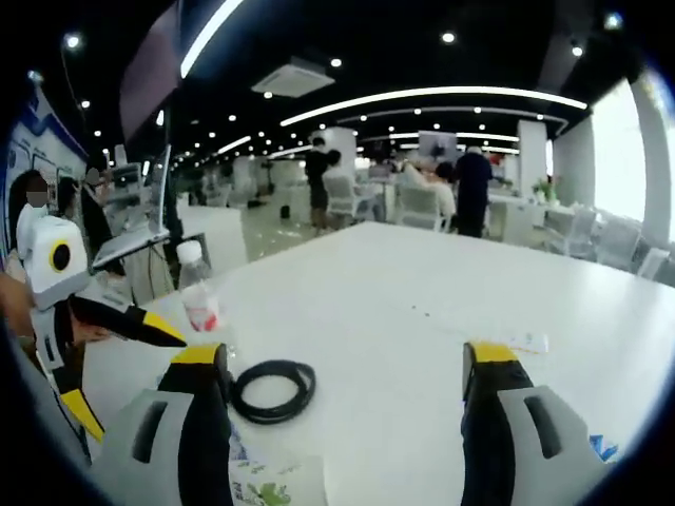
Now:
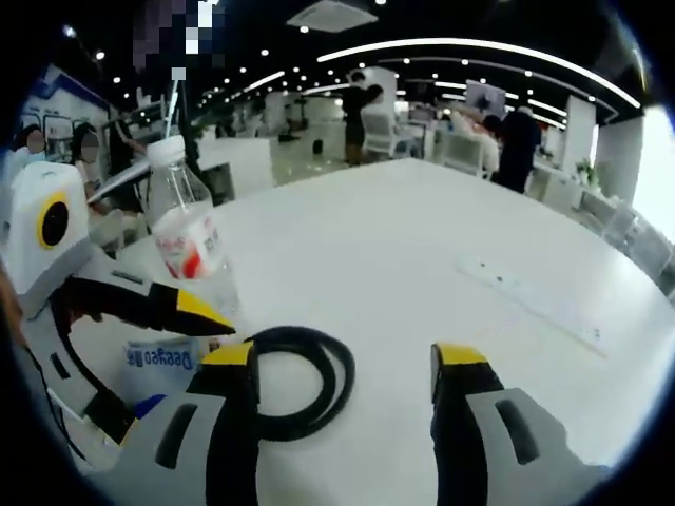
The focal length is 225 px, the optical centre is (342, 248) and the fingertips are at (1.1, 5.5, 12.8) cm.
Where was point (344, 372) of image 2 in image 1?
[310, 383]
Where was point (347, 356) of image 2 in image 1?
[311, 373]
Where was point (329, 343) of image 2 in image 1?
[301, 367]
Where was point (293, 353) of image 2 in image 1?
[277, 376]
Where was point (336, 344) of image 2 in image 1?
[306, 367]
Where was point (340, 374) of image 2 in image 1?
[308, 384]
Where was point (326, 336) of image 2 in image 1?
[299, 363]
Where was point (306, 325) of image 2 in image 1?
[286, 358]
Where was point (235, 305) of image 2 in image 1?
[236, 352]
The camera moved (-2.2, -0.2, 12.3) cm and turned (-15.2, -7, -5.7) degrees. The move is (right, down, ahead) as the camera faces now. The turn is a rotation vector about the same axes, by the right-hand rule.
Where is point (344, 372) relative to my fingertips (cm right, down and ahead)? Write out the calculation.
Same point in image 1: (310, 383)
Lens distortion: too large to triangulate
Depth ≈ 15.9 cm
Right of the camera ≈ 0.2 cm
Down from the camera ≈ 9.9 cm
From the fingertips = (right, down, depth) - fingertips = (0.2, 9.9, 15.9) - (1.1, 5.5, 12.8) = (-0.9, 4.4, 3.1) cm
Would the fingertips close on that exact spot? no
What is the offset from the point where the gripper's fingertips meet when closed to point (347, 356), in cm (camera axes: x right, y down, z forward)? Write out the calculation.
Same point in image 1: (311, 373)
Lens distortion: too large to triangulate
Depth ≈ 16.2 cm
Right of the camera ≈ 0.4 cm
Down from the camera ≈ 8.5 cm
From the fingertips = (right, down, depth) - fingertips = (0.4, 8.5, 16.2) - (1.1, 5.5, 12.8) = (-0.7, 3.0, 3.4) cm
Would the fingertips close on that exact spot? no
